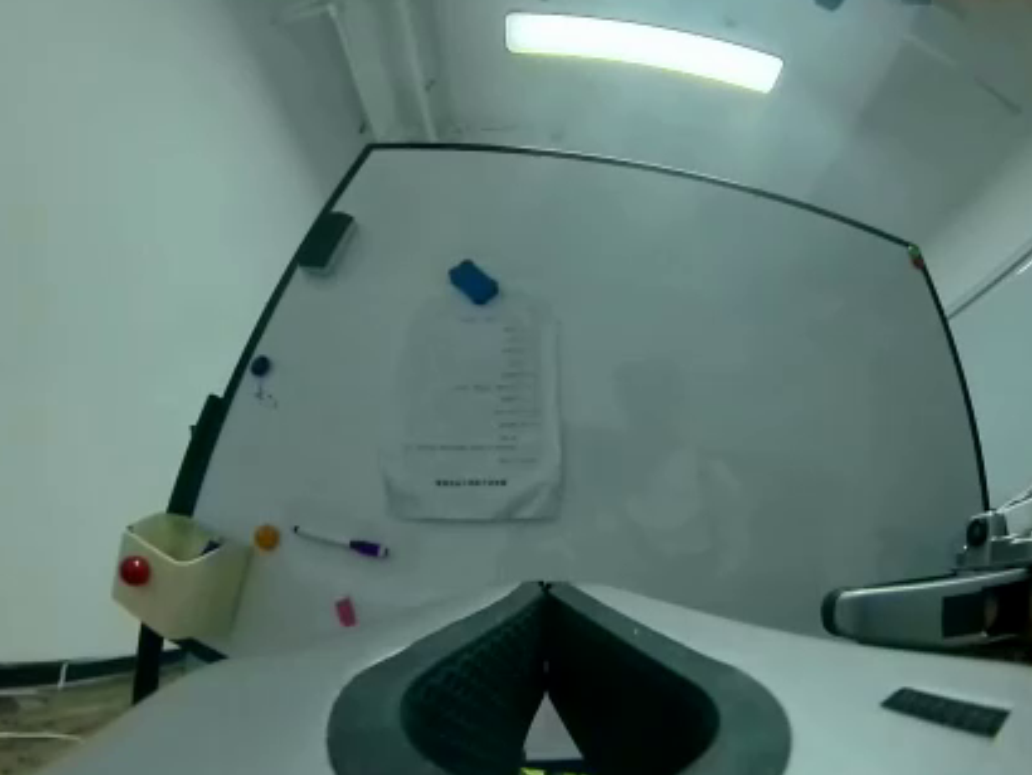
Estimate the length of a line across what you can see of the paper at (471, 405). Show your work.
Physical size ≈ 19.8 cm
Edge pixels: (396, 405), (557, 405)
Size in the image = 557 - 396 = 161 px
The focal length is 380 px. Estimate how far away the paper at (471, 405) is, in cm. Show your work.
Depth = focal length * physical size / size in the image = 380 * 19.8 / 161 = 46.7 cm
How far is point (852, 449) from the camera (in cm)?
44.1
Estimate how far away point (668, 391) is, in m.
0.467
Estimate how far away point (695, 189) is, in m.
0.624
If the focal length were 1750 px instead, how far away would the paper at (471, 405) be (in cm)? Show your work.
Depth = focal length * physical size / size in the image = 1750 * 19.8 / 161 = 215.2 cm
